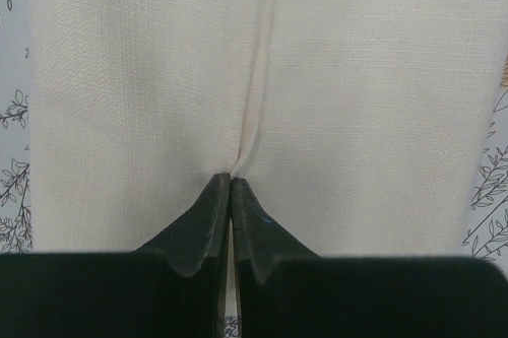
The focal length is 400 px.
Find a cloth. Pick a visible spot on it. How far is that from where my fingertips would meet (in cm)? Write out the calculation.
Where the fingertips would meet: pixel (230, 185), depth ≈ 14.9 cm
Cloth: pixel (306, 42), depth ≈ 13.7 cm
Ahead = object depth − fingertip depth = 13.7 − 14.9 = -1.2 cm
Right of the fingertips ≈ 2.6 cm
Down from the fingertips ≈ -5.1 cm
Total distance = √(ahead² + right² + down²) = √((-1.2)² + 2.6² + (-5.1)²) = 5.8 cm
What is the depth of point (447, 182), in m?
0.15
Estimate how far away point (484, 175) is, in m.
0.16
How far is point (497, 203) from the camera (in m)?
0.17
